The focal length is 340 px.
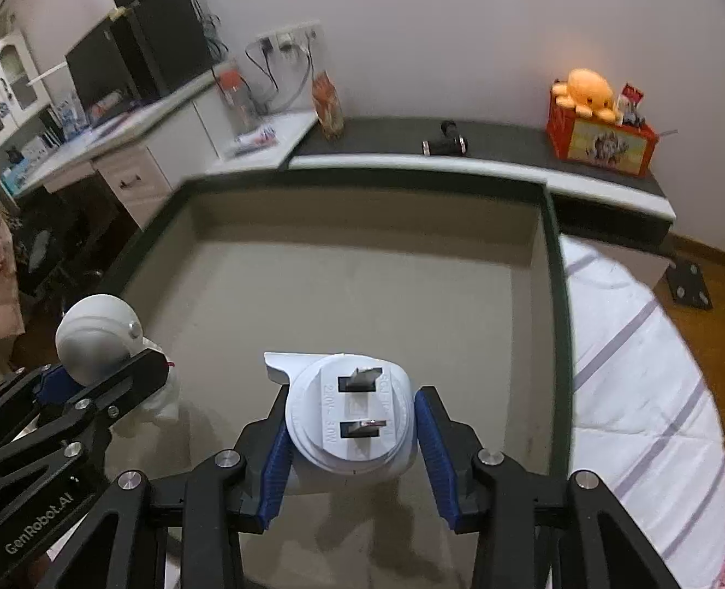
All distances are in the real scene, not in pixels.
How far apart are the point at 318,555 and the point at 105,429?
11.0cm

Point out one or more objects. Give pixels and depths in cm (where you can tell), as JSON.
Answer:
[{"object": "plug adapter", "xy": [348, 418], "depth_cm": 9.1}, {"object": "tablecloth", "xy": [646, 407]}]

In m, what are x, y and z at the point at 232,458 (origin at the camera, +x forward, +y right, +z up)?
(0.071, -0.032, -0.040)

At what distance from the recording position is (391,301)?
20.6cm

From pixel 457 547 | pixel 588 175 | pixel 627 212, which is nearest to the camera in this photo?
pixel 457 547

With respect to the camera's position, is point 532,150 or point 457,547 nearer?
point 457,547

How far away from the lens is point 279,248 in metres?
0.25

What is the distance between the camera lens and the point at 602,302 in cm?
17.9

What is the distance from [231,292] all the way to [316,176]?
0.10m

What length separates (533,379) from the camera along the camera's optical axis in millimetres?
149

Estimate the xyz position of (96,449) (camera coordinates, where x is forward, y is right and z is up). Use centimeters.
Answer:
(7.6, -8.7, -5.0)

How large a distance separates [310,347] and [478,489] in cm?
14.3

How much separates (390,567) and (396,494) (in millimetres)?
37

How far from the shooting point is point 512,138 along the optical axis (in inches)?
35.03

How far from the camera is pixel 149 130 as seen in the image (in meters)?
0.74

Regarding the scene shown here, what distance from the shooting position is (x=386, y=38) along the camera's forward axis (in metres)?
0.84

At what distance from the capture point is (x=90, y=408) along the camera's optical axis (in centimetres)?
8.6

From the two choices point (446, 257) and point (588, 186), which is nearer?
point (446, 257)
